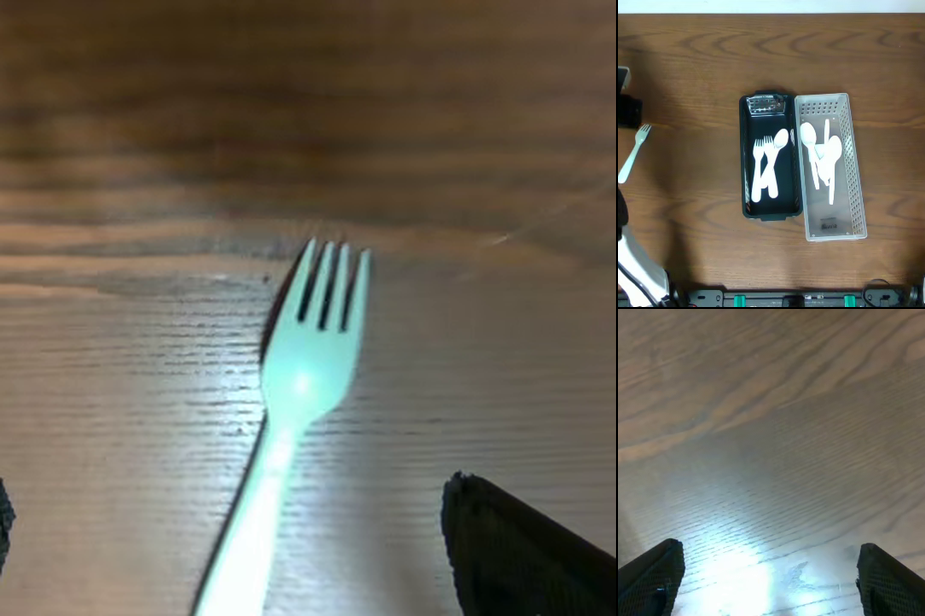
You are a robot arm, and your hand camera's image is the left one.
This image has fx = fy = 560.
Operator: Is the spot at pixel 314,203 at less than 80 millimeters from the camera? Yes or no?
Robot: no
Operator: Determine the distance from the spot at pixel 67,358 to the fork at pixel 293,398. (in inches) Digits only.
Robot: 2.8
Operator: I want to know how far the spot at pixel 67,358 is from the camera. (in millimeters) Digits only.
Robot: 164
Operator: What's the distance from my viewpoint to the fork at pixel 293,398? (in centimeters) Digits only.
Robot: 16.3
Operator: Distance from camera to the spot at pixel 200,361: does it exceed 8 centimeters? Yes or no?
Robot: yes
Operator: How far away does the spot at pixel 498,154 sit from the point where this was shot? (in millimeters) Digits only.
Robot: 160
